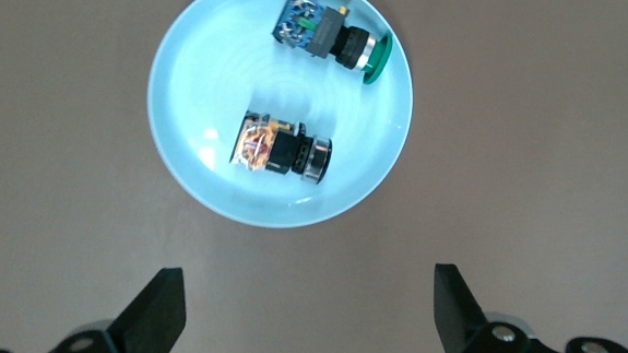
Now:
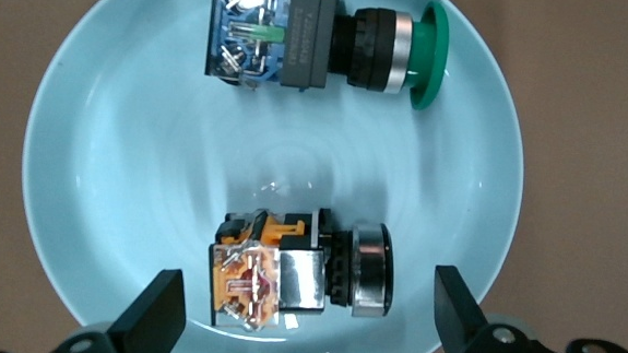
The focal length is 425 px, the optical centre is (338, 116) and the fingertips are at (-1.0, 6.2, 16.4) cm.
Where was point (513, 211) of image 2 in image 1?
[395, 156]
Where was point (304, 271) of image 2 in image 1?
[286, 147]
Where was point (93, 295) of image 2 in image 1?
[165, 129]
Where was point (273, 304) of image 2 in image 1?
[264, 159]
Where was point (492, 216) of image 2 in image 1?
[384, 156]
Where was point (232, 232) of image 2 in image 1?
[252, 117]
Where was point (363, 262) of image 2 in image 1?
[315, 153]
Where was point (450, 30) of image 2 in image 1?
[392, 50]
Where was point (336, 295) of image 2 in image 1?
[298, 164]
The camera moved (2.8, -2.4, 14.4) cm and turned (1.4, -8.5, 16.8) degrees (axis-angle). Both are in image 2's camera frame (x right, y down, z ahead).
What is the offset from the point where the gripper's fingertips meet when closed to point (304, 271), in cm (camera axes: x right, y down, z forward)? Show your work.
Same point in image 1: (286, 147)
Lens distortion: small
Corrected for the turn = (286, 147) rotated by (-1.4, 8.5, -16.8) degrees = (361, 162)
Disparity in y = 162 − 271 = -109 px
Pixels from centre = 162 − 116 = 46 px
Depth = (focal length × move down − pixels from centre × move ahead) / disparity = (425 × (-2.4) − 46 × 14.4) / (-109) = (-1020 − 662.4) / (-109) = -1682.4 / (-109) = 15.4 cm
Right of the camera = (x − centre x) × depth / focal length = (304 − 338) × 15.4 / 425 = -1.2 cm
Down from the camera = (y − centre y) × depth / focal length = (271 − 116) × 15.4 / 425 = 5.6 cm
From the fingertips = (right, down, depth) − fingertips = (-1.2, 5.6, 15.4) − (-1.0, 6.2, 16.4) = (-0.2, -0.6, -1.0) cm
Would closing now pinch that exact spot? yes
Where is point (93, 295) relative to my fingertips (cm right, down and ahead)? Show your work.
Same point in image 1: (165, 129)
Lens distortion: small
Corrected for the turn = (165, 129) rotated by (-1.4, 8.5, -16.8) degrees = (246, 177)
Disparity in x = 246 − 93 = 153 px
Pixels from centre = 246 − 338 = -92 px
Depth = (focal length × move right − pixels from centre × move ahead) / disparity = (425 × 2.8 − (-92) × 14.4) / 153 = (1190 − (-1324.8)) / 153 = 2514.8 / 153 = 16.4 cm
Right of the camera ≈ -9.6 cm
Down from the camera ≈ 7.0 cm
From the fingertips = (right, down, depth) − fingertips = (-9.6, 7.0, 16.4) − (-1.0, 6.2, 16.4) = (-8.6, 0.8, 0.0) cm
Would closing now pinch that exact spot? no
